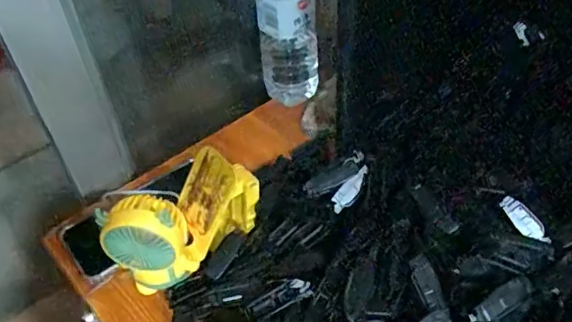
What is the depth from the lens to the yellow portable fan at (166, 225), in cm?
46.4
